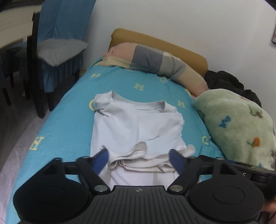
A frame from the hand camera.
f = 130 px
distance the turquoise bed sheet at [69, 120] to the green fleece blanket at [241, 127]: 551 mm
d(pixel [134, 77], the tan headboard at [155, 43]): 504 mm
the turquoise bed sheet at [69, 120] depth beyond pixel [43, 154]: 87 mm
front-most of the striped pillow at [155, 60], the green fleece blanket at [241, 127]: the green fleece blanket
